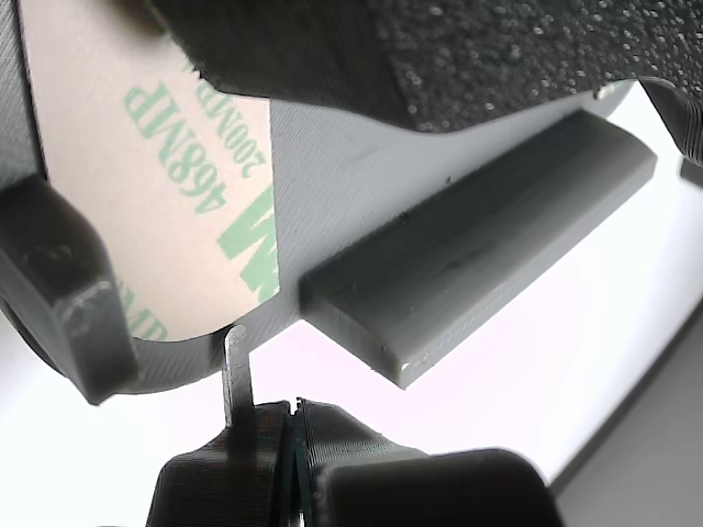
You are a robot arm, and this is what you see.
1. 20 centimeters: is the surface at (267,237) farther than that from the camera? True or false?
false
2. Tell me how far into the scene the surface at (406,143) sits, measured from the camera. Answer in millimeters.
118
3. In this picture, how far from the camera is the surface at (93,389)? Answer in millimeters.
62
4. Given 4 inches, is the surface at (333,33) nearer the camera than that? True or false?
true
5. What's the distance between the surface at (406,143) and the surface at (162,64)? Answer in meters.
0.052
